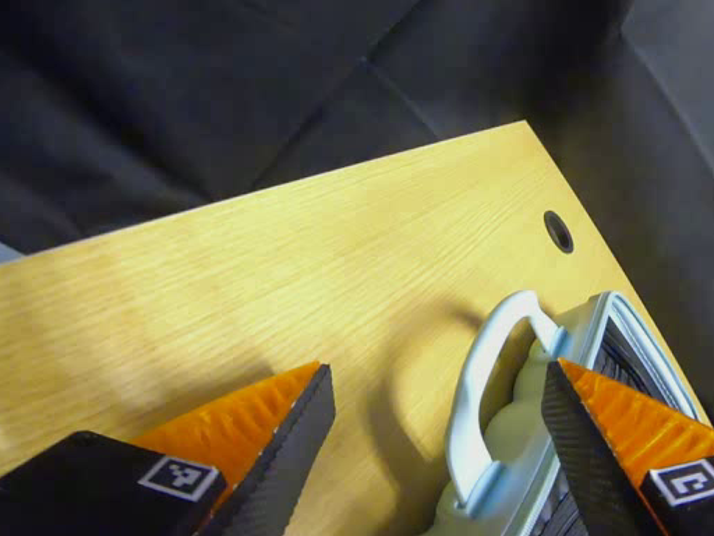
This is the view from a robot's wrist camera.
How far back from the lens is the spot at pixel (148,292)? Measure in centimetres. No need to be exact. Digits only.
15
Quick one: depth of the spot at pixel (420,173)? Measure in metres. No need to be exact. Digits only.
0.30
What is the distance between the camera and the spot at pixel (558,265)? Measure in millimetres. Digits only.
393
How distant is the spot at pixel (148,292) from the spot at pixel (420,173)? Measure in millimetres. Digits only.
210
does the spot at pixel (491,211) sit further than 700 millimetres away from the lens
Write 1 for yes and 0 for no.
0
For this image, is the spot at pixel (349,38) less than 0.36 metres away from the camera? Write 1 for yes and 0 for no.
0
